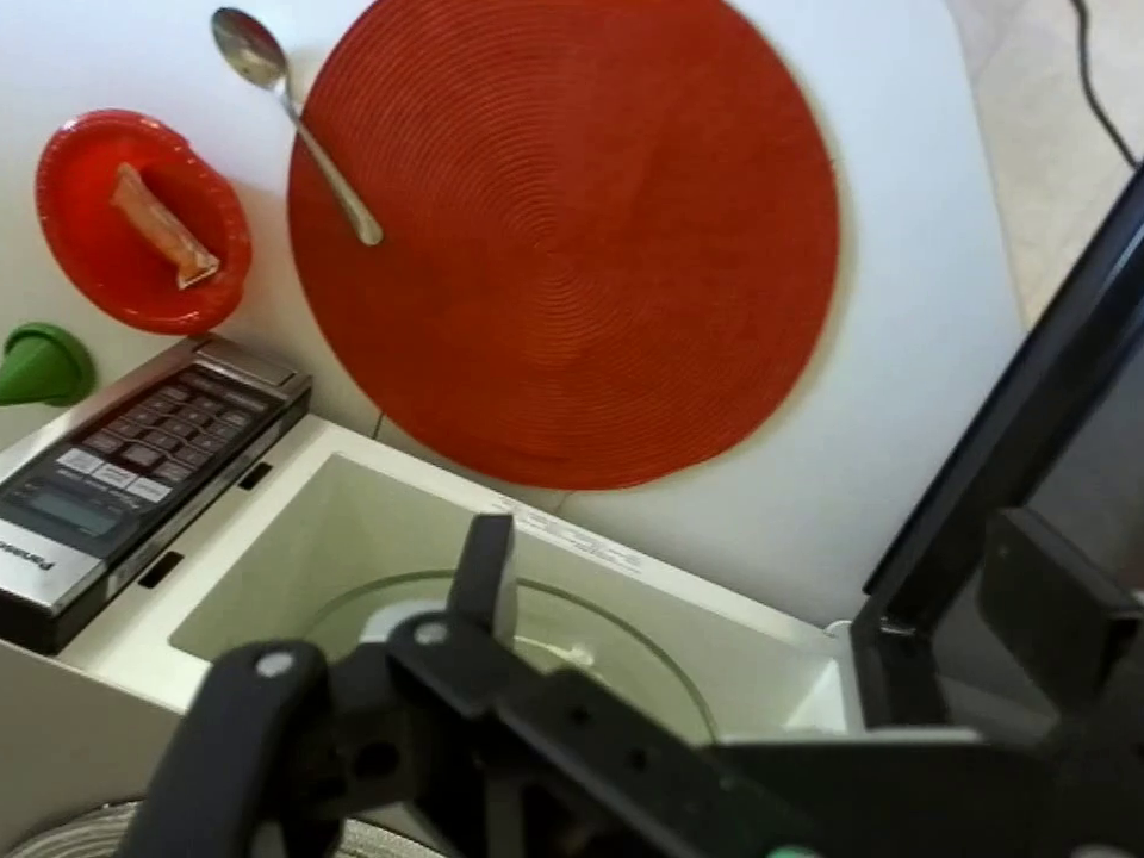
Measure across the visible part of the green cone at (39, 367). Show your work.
True size: about 6.4 cm
Edges: (39, 404), (40, 323)
Apparent size = sqrt((40 - 39)^2 + (404 - 323)^2) = 81 px
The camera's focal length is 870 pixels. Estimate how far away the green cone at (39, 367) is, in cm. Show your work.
Depth = focal length * true size / apparent size = 870 * 6.4 / 81 = 68.7 cm
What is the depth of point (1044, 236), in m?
0.538
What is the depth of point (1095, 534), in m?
0.448
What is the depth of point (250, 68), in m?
0.568
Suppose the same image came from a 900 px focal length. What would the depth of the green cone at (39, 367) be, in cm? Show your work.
Depth = focal length * true size / apparent size = 900 * 6.4 / 81 = 71.1 cm
